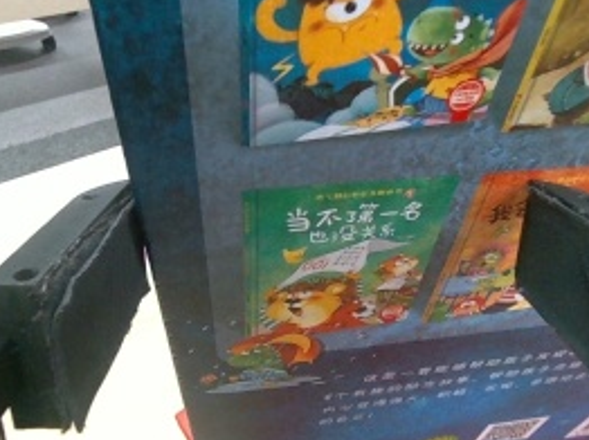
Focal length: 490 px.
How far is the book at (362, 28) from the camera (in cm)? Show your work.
Real size ≈ 4.1 cm
Opposite edges: (243, 28), (518, 28)
Size in pixels = 518 − 243 = 275 px
Distance = focal length × real size / size in pixels = 490 × 4.1 / 275 = 7.3 cm
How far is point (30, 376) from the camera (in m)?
0.06
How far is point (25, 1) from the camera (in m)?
1.28
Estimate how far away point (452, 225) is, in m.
0.10
